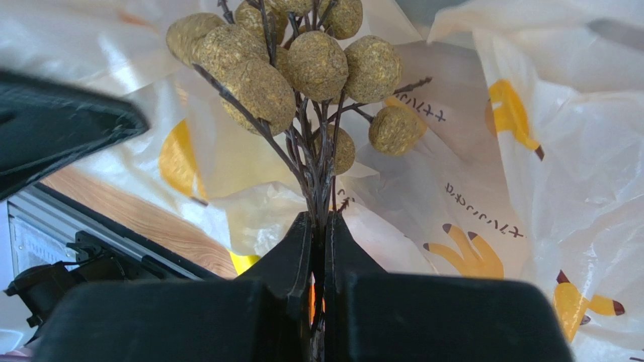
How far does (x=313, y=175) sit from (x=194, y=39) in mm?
63

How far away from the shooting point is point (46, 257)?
2.075 feet

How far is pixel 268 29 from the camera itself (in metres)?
0.115

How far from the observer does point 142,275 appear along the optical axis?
20.46 inches

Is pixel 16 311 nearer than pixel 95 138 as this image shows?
No

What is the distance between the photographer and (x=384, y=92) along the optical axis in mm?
119

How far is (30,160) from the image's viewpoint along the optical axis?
0.362 ft

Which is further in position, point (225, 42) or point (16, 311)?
point (16, 311)

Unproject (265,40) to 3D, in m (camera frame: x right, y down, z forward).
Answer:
(-0.018, -0.049, 0.114)

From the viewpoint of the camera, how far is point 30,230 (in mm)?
629

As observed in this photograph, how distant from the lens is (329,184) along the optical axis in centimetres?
12.8

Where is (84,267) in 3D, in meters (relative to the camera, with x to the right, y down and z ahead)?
(-0.360, 0.135, 0.495)

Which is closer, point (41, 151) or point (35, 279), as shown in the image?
point (41, 151)

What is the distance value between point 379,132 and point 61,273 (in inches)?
20.88

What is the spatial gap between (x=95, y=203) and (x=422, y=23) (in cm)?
55.8

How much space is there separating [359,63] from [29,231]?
0.791m

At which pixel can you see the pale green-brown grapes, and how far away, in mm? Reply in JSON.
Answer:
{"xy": [302, 64], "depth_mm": 108}

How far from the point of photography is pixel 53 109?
0.336 feet
